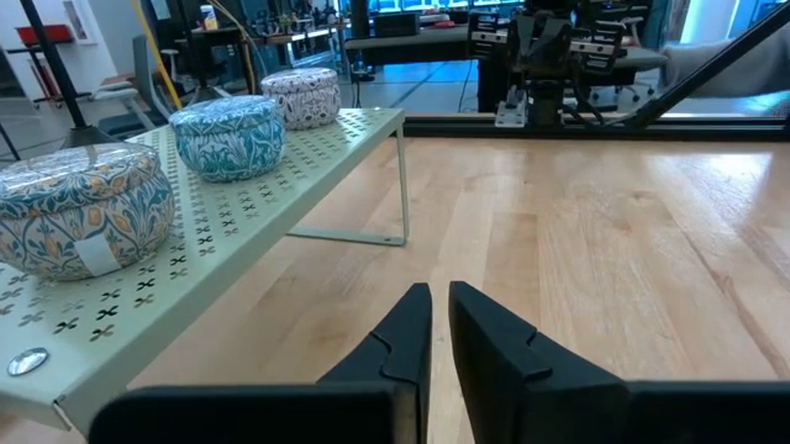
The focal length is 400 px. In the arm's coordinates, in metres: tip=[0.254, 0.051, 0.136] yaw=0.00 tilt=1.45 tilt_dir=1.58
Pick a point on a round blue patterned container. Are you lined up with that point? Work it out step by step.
Round blue patterned container: at (228, 130)
Spot straight below the gripper: below the image
Offset right in the image ≈ -0.100 m
Offset up in the image ≈ 0.122 m
Image right, in the arm's axes = (cos(yaw), sin(yaw)) = (cos(0.00), sin(0.00)) = (1.000, 0.000)
Image up, in the arm's axes = (-sin(yaw), cos(yaw)) = (0.000, 1.000)
Move = offset right × image right + offset up × image up = -0.100 × (1.000, 0.000) + 0.122 × (0.000, 1.000) = (-0.100, 0.122) m
Target = tip + move = (0.254, 0.051) + (-0.100, 0.122) = (0.154, 0.173) m
Length of the move = √((-0.100)² + 0.122²) = 0.158 m
Lined up (within 0.02 m)? 0.158 ≥ 0.02, so no
